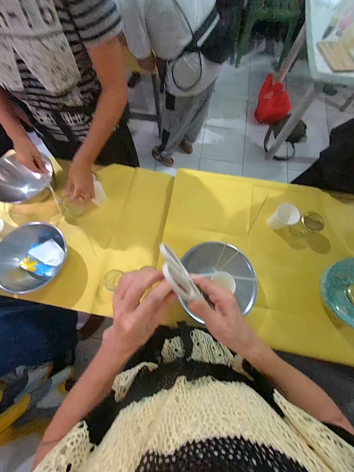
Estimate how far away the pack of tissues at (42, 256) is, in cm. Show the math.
Opposite edges: (55, 241), (33, 274)
True size ≈ 14.2 cm
Size in pixels = sqrt((55 - 33)^2 + (274 - 241)^2) = 40 px
Focal length ≈ 180 px
Depth = focal length * true size / size in pixels = 180 * 14.2 / 40 = 63.9 cm
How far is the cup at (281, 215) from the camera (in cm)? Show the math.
Opposite edges: (267, 219), (299, 219)
True size ≈ 11.5 cm
Size in pixels = 299 - 267 = 32 px
Depth = focal length * true size / size in pixels = 180 * 11.5 / 32 = 64.7 cm
